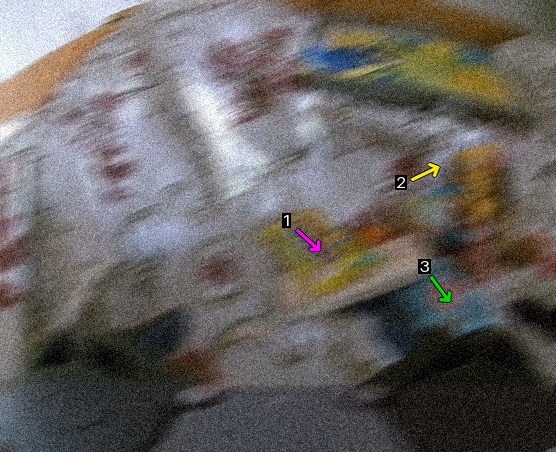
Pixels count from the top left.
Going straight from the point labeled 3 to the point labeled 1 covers 12 cm.
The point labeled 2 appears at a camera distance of 30 cm.
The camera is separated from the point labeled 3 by 20 cm.
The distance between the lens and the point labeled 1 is 23 cm.
